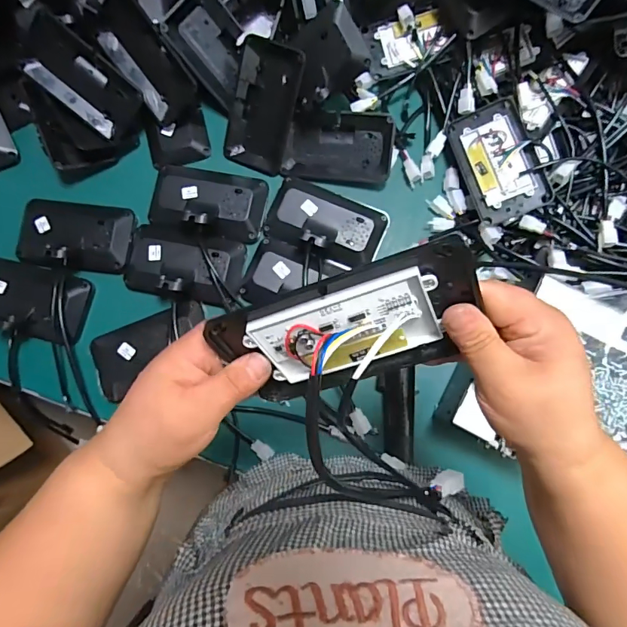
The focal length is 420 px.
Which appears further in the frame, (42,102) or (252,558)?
(42,102)

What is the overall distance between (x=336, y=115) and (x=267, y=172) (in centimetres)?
12.3

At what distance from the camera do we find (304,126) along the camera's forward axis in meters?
0.600

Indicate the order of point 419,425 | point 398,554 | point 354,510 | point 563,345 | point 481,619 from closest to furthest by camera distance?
point 481,619, point 563,345, point 398,554, point 354,510, point 419,425

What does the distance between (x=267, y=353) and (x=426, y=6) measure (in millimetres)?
610

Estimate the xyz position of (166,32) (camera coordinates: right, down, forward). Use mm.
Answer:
(-193, -369, 556)

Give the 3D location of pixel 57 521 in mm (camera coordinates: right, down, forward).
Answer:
(-155, 126, 257)

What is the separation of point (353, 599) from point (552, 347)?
17.1 cm

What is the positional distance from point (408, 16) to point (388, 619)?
0.686 meters

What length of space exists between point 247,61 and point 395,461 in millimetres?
551

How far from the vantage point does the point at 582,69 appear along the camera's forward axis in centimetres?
55.2

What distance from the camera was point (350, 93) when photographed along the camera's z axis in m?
0.619

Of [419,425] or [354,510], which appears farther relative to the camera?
[419,425]

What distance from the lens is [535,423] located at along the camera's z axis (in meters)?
0.233

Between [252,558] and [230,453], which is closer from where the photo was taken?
[252,558]

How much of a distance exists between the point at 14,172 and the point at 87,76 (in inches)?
7.58

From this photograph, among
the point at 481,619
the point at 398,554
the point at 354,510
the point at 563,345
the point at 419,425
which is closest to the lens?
the point at 481,619

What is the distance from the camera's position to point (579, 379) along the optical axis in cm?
23.8

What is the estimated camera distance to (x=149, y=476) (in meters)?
0.267

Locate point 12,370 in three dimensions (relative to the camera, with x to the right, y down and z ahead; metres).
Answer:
(-0.418, 0.079, 0.588)

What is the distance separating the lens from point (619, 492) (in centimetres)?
23.8

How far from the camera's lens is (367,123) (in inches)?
23.04

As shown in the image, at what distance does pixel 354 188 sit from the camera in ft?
1.974
